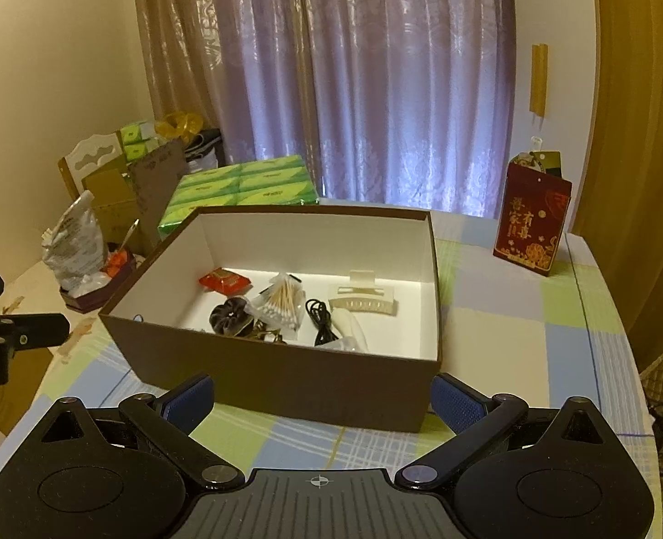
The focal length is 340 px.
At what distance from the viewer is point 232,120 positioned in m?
1.551

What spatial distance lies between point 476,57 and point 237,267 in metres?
1.248

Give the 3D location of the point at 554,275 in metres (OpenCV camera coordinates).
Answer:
(0.374, 0.004, 0.485)

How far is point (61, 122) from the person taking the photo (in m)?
1.176

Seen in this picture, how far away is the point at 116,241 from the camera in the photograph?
3.708ft

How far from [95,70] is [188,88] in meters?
0.556

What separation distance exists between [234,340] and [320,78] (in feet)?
4.528

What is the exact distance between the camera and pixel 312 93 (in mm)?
1355

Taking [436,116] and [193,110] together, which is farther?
[193,110]

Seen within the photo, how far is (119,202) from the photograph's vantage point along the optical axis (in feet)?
3.455

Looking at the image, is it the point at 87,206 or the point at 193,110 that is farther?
the point at 193,110

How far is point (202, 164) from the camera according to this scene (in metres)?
1.443

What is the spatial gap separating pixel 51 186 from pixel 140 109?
0.714m

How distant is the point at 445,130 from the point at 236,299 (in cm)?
125.8

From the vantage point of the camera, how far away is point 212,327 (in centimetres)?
44.0

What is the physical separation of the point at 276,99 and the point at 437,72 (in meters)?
0.714

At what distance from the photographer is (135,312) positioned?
358mm

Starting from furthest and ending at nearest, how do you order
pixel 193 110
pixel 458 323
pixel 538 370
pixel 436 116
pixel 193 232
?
1. pixel 193 110
2. pixel 436 116
3. pixel 193 232
4. pixel 458 323
5. pixel 538 370

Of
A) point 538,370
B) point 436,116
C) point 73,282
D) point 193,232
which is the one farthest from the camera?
point 436,116

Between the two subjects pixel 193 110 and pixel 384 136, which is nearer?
pixel 384 136

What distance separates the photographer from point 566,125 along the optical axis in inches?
23.58

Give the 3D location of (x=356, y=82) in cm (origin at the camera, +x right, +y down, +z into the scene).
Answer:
(11.2, -80.0, 130.8)

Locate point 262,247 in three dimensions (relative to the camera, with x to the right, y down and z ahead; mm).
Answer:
(-103, -34, 507)
